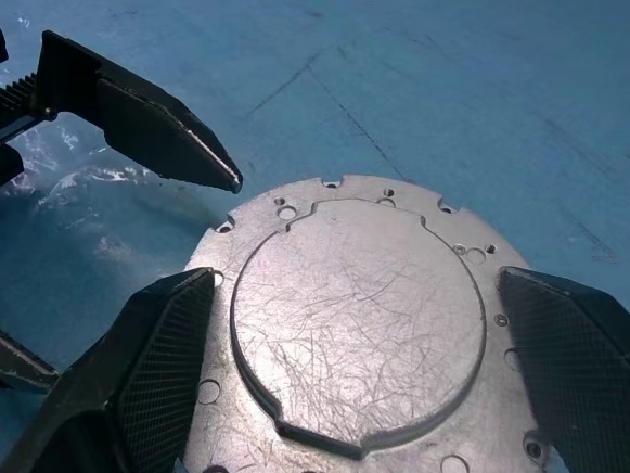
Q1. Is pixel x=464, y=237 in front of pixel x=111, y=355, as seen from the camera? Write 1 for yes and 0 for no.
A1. 0

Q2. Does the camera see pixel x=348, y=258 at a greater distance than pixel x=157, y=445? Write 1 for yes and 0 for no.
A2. 1

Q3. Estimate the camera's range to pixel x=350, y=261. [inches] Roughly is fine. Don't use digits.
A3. Four inches

